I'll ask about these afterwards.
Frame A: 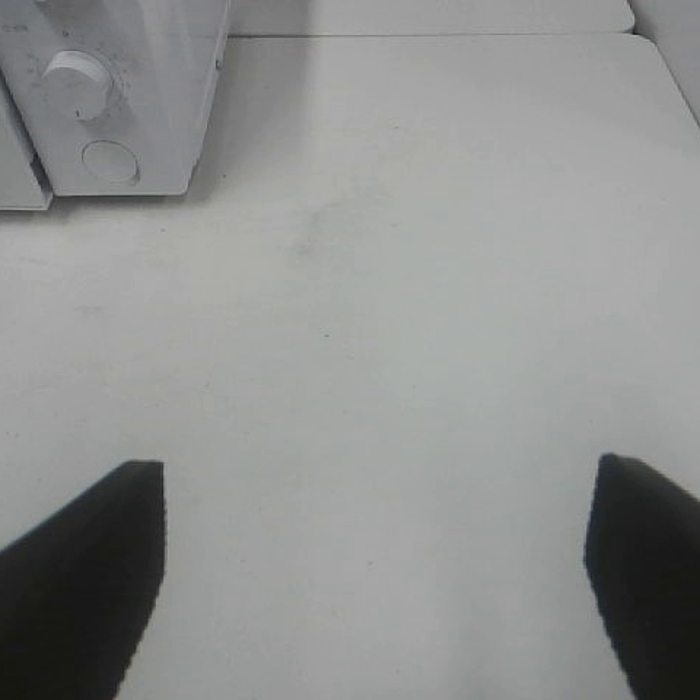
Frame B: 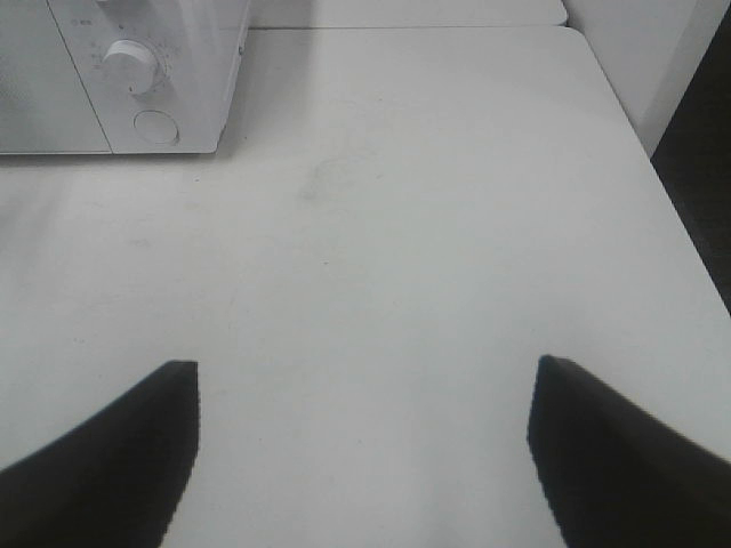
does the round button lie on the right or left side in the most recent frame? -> left
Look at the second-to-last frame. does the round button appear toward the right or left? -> left
